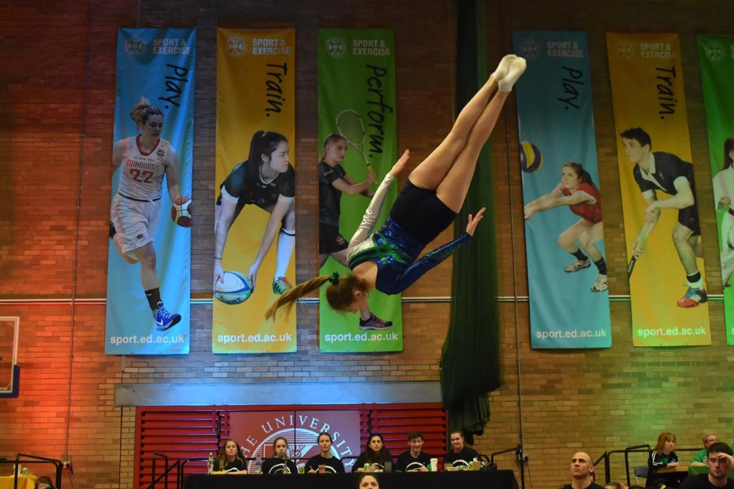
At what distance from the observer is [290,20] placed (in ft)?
36.3

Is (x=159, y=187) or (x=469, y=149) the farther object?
(x=159, y=187)

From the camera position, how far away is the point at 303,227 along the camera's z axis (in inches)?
411

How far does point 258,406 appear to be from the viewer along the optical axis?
9865mm

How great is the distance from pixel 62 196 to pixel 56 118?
3.50 ft

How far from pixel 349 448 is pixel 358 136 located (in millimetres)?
3990

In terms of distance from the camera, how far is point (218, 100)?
34.9ft

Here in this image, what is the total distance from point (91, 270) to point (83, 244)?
1.16ft

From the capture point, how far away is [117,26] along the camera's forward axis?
430 inches

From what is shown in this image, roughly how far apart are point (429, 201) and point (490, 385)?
3435 mm

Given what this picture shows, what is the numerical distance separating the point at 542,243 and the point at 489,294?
2.65 metres

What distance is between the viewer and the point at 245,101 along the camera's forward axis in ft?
35.0

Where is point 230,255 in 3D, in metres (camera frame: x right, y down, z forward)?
(-1.71, 0.14, 10.19)

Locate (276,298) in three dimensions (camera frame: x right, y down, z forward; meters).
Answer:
(-1.13, 0.68, 10.16)

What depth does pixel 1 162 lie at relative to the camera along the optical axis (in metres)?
10.6

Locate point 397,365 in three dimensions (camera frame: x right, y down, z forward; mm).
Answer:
(387, 1520, 10166)

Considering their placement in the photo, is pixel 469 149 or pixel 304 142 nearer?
pixel 469 149

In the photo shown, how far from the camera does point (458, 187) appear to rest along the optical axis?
531cm

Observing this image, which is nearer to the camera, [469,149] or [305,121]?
[469,149]

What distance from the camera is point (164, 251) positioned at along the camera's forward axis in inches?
401

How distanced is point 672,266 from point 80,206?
7.72m
